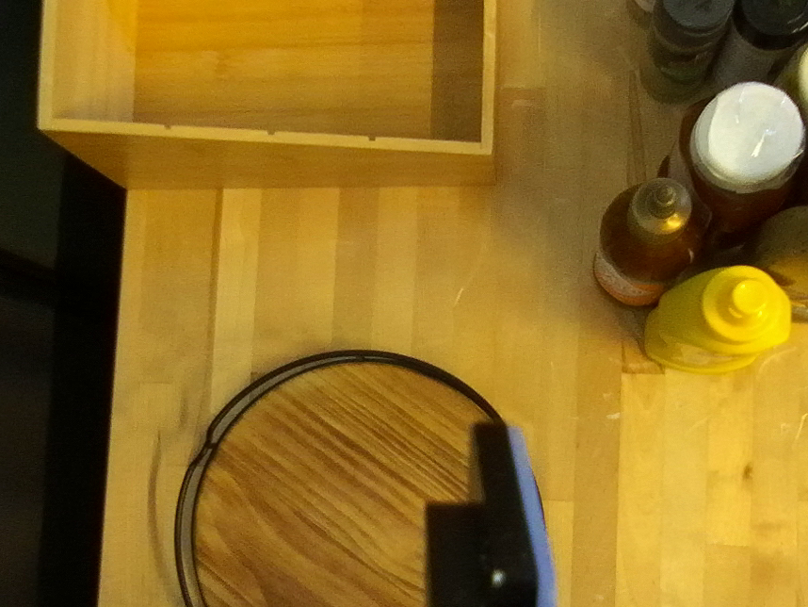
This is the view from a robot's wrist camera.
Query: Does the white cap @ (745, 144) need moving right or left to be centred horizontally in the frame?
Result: left
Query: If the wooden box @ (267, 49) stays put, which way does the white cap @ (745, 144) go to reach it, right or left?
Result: left
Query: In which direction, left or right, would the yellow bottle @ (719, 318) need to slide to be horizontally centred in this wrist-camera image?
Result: left
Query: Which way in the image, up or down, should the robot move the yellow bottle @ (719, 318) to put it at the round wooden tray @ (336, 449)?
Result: down
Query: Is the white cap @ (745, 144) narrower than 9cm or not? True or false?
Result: true
